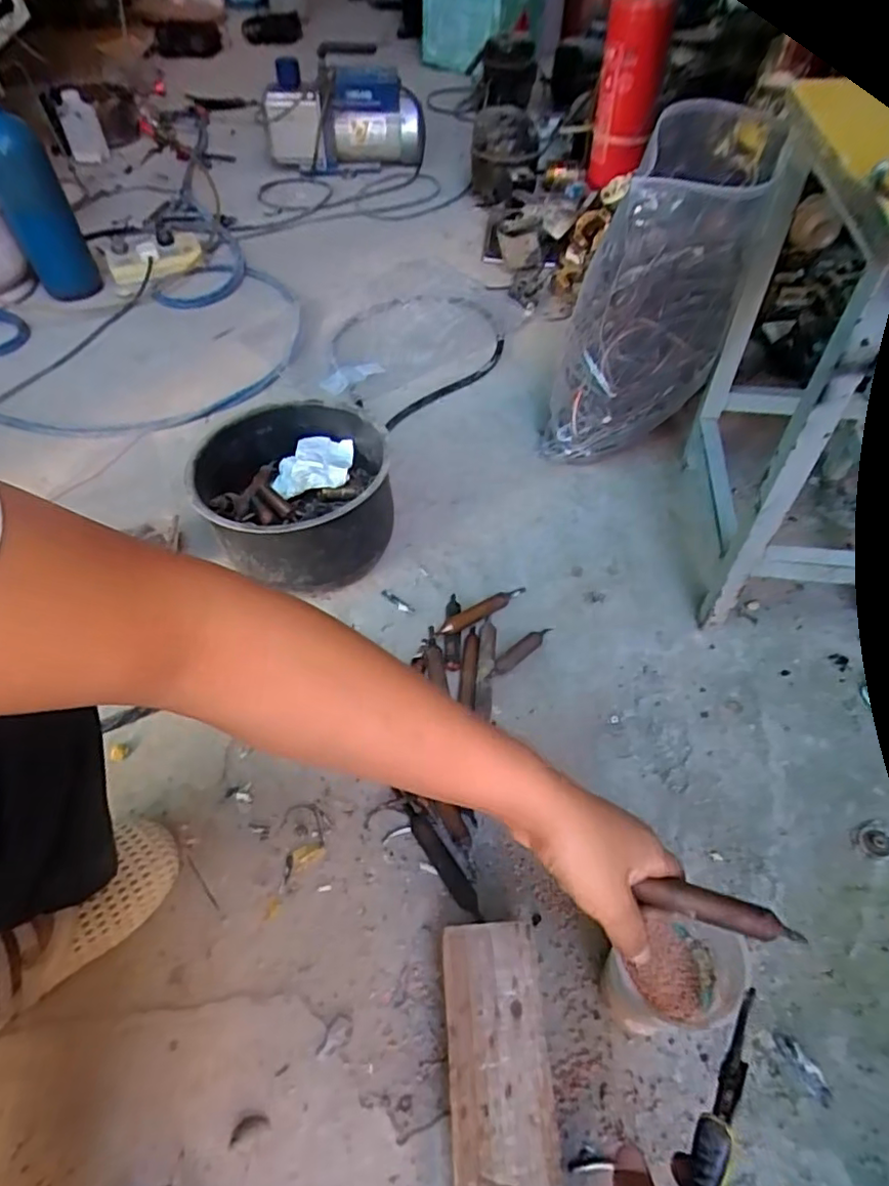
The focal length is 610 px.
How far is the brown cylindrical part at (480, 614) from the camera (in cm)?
72.2
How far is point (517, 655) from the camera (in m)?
0.69
